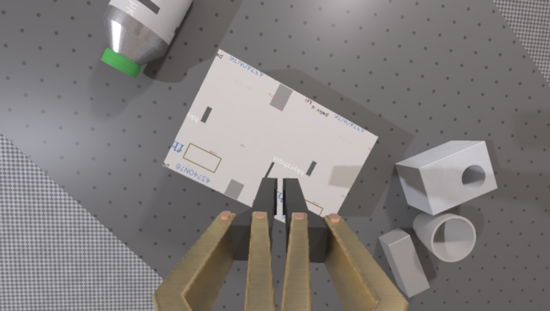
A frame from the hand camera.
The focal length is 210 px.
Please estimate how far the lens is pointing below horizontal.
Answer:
83°.
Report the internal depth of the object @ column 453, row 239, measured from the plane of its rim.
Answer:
1.4 in.
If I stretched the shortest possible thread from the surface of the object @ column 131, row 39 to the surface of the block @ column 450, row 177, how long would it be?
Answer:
11.6 in.
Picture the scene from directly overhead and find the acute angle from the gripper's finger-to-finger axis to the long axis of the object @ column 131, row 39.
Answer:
61°.
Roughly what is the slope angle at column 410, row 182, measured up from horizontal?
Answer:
90°.
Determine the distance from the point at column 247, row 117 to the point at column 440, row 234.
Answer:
11.5 in.
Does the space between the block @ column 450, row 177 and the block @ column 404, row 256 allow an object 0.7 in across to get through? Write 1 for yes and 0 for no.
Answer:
1
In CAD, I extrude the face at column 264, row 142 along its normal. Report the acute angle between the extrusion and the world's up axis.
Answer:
0°.
